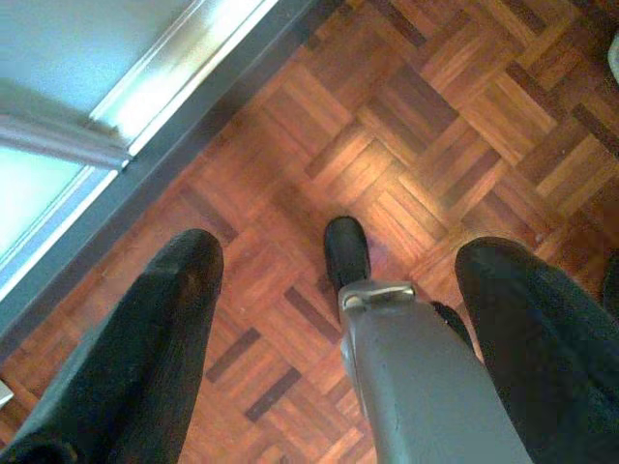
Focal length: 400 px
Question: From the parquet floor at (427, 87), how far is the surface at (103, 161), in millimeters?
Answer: distance from the parquet floor at (427, 87) to the surface at (103, 161) is roughly 492 mm

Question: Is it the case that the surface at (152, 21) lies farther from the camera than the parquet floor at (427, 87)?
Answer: no

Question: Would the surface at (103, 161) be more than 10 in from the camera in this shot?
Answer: yes

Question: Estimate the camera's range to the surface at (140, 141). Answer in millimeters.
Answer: The distance between the lens and the surface at (140, 141) is 544 mm.

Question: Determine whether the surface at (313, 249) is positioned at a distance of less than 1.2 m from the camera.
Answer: yes

